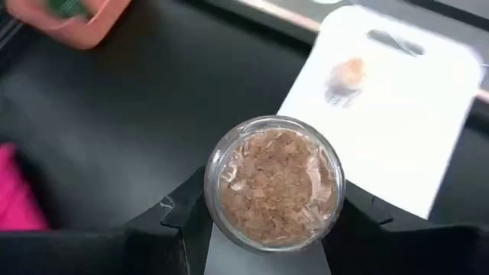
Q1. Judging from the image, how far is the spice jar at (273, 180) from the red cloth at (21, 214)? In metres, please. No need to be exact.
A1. I'd say 0.32 m.

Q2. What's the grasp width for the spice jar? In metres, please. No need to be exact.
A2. Probably around 0.04 m.

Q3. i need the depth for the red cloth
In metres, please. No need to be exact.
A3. It's 0.26 m away.

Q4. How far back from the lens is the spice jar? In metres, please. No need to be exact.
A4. About 0.07 m from the camera.

